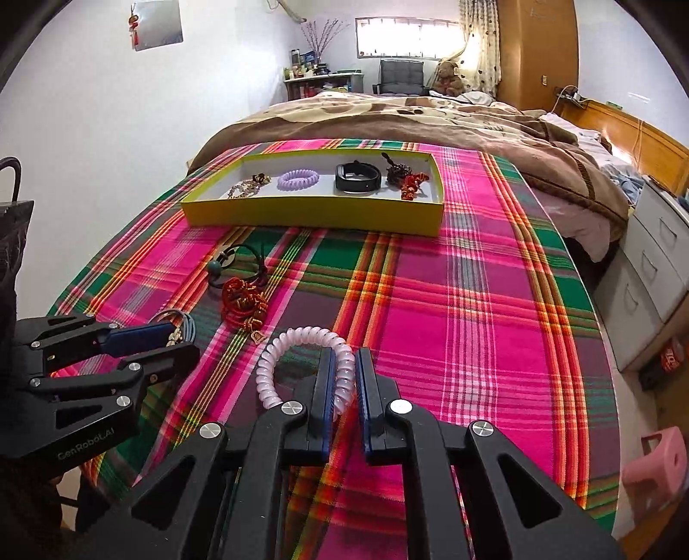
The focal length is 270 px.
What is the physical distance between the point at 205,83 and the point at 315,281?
2.043 metres

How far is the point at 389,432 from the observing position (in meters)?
0.071

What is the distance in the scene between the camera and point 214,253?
0.230 m

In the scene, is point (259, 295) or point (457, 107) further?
point (457, 107)

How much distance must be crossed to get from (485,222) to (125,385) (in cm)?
30.5

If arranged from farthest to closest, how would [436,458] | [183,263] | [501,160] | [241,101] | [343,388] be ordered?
[241,101]
[501,160]
[183,263]
[343,388]
[436,458]

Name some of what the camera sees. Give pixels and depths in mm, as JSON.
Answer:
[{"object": "pink coil", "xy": [302, 366], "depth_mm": 144}]

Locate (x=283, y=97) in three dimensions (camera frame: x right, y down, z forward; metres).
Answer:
(-0.612, -1.975, 2.157)

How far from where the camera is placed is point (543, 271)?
0.597 feet

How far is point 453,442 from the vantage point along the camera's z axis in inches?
2.57

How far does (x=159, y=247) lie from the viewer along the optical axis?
25.1cm

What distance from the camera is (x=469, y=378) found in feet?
0.427

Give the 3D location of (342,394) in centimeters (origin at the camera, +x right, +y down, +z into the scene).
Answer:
(0.0, 4.7, 11.1)

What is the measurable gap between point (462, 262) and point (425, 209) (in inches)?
2.05

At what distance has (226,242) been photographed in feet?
0.790

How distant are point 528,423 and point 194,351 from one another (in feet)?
0.652

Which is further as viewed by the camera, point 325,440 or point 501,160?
point 501,160

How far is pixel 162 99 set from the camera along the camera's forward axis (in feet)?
3.317
